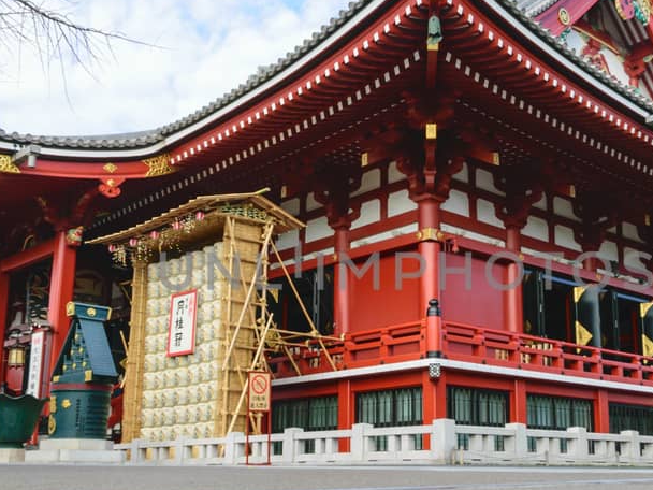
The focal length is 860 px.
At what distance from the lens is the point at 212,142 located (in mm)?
12071

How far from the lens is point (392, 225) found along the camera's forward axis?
39.4ft

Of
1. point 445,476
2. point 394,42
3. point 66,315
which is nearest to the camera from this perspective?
point 445,476

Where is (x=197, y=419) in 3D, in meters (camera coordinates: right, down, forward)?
(-1.61, 2.21, 11.02)

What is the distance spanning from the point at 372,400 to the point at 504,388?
179 centimetres

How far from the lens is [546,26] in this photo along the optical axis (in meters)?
14.5

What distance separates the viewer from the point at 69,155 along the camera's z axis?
43.6 feet

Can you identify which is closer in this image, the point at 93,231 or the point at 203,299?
the point at 203,299

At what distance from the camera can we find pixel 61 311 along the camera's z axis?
13.9 metres

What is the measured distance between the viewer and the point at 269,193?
14243 mm

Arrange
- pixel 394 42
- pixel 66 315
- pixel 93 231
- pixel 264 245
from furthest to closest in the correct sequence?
pixel 93 231, pixel 66 315, pixel 264 245, pixel 394 42

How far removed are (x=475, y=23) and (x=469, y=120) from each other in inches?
85.8

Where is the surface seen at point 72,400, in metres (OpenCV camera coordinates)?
(-3.76, 2.33, 13.22)

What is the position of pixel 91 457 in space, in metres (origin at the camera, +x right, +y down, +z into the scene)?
(-3.32, 3.04, 12.60)

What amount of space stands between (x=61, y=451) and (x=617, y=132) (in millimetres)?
9070

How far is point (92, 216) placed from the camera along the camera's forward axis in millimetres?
14608

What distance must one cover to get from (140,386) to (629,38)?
1147 cm

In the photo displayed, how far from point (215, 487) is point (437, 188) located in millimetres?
7257

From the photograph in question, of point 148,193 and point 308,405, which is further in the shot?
point 148,193

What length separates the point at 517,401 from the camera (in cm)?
1137

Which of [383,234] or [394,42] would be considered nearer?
[394,42]

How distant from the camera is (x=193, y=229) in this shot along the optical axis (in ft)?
37.4

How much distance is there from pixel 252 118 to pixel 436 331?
11.9 feet
